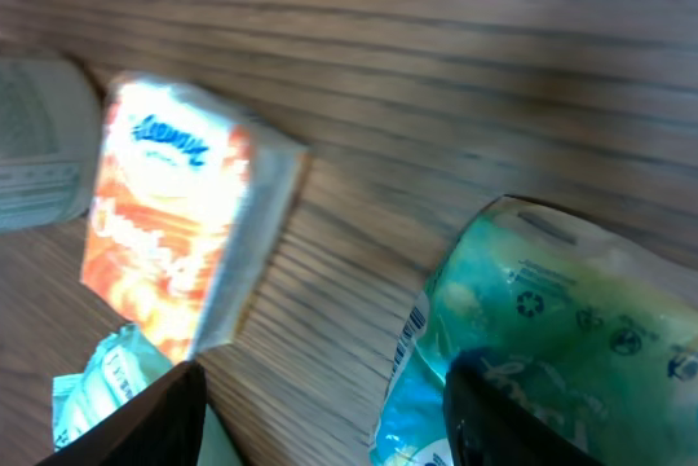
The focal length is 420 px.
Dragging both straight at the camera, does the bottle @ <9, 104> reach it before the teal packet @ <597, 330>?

no

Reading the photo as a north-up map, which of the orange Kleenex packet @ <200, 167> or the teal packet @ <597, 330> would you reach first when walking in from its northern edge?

the orange Kleenex packet

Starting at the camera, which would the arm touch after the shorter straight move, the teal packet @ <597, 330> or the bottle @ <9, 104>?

the teal packet

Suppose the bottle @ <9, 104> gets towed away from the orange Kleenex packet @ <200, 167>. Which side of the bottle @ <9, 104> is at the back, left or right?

right

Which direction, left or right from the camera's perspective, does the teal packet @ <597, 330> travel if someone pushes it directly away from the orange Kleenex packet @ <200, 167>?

right

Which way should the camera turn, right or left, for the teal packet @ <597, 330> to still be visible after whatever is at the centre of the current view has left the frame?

right

